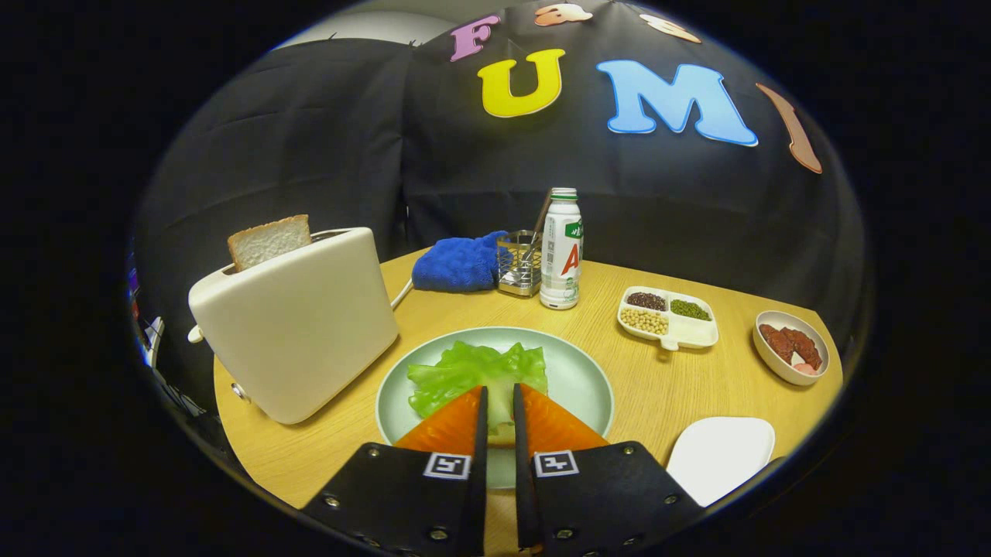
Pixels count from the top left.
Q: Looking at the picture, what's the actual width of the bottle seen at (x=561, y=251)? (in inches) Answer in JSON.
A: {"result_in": 2.3}
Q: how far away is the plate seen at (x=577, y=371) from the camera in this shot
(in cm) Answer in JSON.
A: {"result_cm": 24.1}
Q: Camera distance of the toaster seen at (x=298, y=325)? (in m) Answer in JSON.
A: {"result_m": 0.165}
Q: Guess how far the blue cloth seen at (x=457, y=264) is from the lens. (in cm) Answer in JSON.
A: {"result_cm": 44.8}
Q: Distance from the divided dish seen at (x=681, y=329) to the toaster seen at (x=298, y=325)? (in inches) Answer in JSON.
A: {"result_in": 17.3}
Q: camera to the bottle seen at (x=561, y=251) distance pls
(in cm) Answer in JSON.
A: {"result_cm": 34.3}
